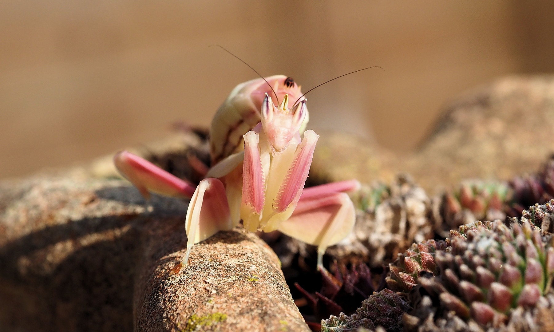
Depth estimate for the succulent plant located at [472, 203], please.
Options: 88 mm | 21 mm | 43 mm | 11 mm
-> 88 mm
